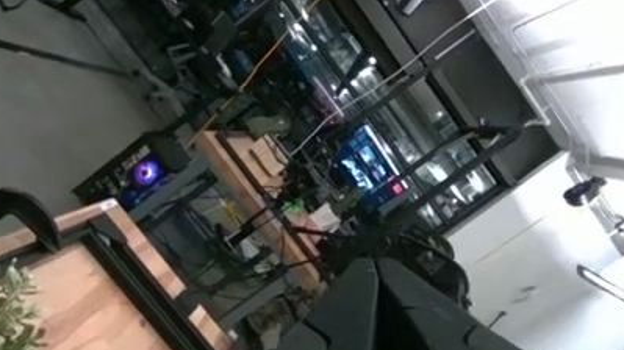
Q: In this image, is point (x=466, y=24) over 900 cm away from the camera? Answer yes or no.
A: No.
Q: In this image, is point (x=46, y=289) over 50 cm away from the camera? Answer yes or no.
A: Yes.
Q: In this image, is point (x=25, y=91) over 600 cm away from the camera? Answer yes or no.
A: No.
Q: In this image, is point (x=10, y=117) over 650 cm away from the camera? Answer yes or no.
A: No.
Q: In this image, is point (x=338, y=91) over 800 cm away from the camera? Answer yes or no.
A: No.
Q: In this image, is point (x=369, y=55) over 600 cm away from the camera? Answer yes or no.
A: No.
